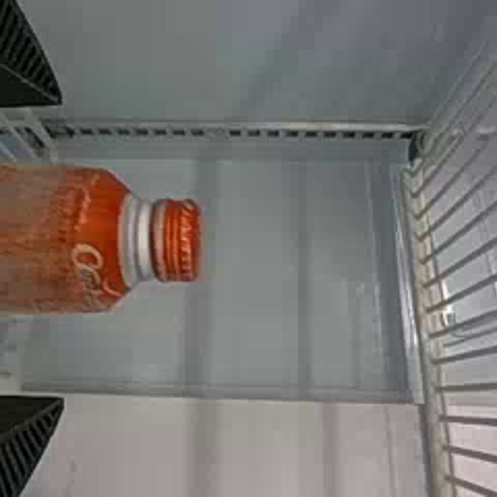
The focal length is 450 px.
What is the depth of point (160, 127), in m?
0.334
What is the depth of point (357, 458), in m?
0.280
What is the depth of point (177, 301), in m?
0.338
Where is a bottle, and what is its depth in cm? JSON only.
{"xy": [27, 241], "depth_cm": 17.6}
